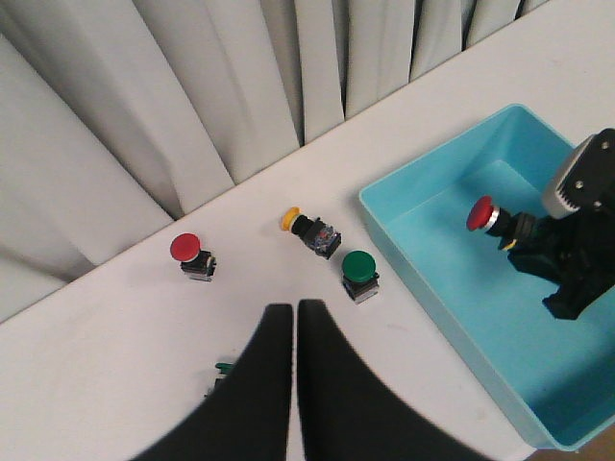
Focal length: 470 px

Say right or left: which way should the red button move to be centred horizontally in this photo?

Right.

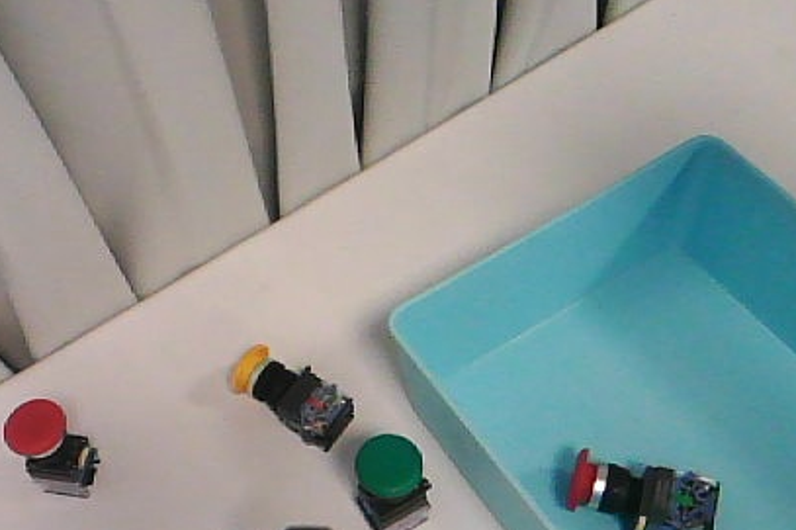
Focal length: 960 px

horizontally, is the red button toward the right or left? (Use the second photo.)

Left.

